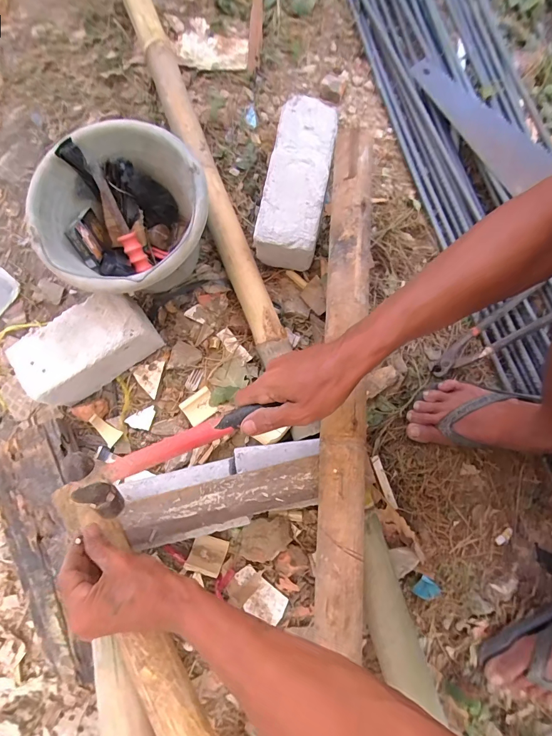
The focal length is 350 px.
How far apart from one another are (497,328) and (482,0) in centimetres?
67.7

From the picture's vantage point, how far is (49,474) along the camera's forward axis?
21.26 inches

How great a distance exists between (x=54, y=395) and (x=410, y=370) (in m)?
0.581

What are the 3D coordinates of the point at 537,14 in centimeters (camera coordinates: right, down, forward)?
(52.6, -71.2, 70.7)

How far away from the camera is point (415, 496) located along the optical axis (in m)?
0.567

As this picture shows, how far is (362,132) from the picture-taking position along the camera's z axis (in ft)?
1.807

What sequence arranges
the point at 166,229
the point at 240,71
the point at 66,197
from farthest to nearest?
the point at 240,71 > the point at 166,229 > the point at 66,197

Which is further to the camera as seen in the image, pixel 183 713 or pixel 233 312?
pixel 233 312

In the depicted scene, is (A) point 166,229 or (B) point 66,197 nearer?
(B) point 66,197

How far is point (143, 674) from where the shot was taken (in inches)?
15.77

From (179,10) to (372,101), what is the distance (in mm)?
437

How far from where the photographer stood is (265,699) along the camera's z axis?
27.0 centimetres

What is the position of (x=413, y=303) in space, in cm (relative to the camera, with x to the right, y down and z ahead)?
(13.1, -6.1, 33.6)

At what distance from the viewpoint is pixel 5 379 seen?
63.4 cm

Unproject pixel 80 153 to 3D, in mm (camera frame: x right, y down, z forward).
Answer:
(-292, -320, 525)

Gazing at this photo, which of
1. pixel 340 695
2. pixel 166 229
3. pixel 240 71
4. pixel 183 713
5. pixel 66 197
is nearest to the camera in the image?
pixel 340 695

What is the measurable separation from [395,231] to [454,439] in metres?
0.383

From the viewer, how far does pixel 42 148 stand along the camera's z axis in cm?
69.4

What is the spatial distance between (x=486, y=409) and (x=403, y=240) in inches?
13.13

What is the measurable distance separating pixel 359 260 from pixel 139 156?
1.271ft

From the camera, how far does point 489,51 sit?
0.690 meters

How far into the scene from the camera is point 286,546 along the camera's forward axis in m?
0.561
